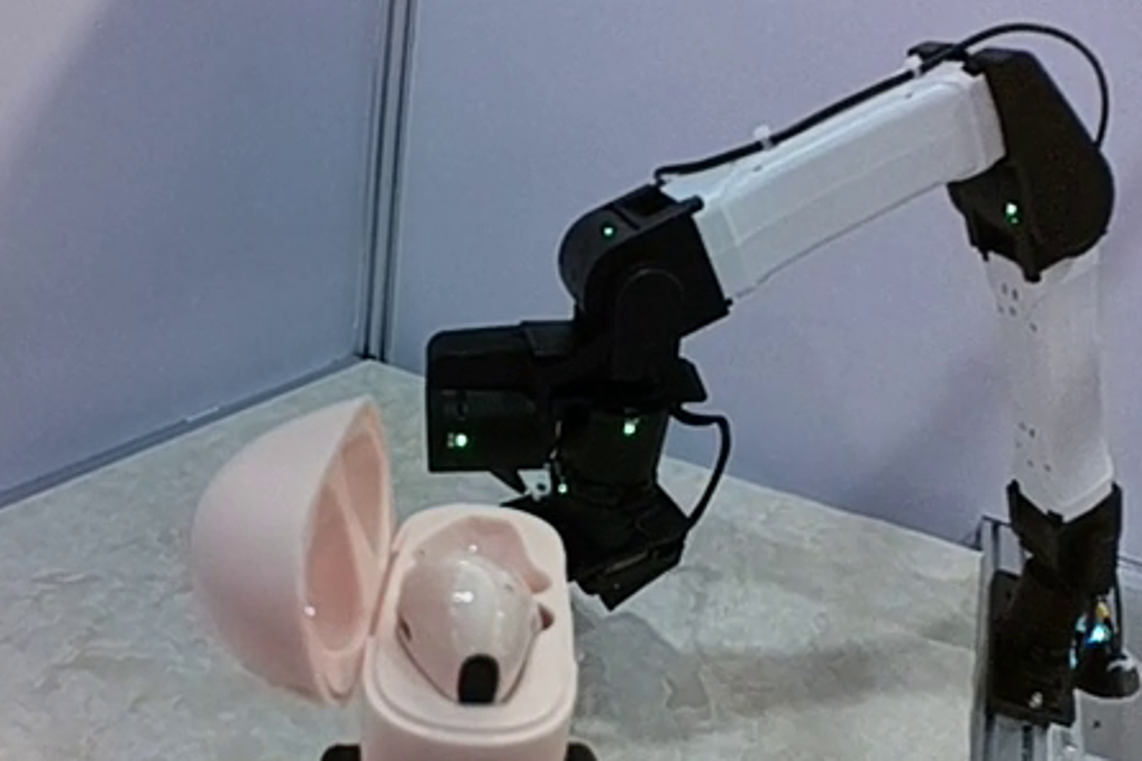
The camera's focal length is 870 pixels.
Q1. Of the right or left border of the picture, which does the pale pink charging case at (298,552) sit away from?
A1. right

Q2. Which vertical edge of the picture, right or left, is furthest from the pale pink charging case at (298,552)?
A2. right

